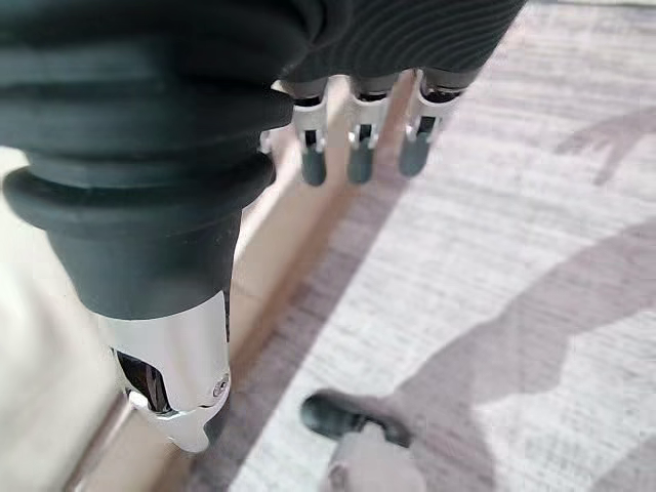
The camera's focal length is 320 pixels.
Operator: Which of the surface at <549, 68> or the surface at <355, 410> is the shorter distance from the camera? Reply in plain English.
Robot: I'd say the surface at <355, 410>.
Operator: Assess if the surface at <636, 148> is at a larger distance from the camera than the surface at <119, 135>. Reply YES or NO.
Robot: YES
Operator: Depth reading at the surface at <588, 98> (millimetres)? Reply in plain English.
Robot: Maybe 637 millimetres.
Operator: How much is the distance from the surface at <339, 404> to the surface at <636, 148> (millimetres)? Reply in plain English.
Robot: They're about 709 millimetres apart.
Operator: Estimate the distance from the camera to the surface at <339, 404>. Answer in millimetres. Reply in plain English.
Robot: 575 millimetres.
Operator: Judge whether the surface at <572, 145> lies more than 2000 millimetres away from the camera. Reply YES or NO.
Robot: NO
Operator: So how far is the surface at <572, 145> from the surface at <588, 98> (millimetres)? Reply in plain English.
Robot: My estimate is 114 millimetres.
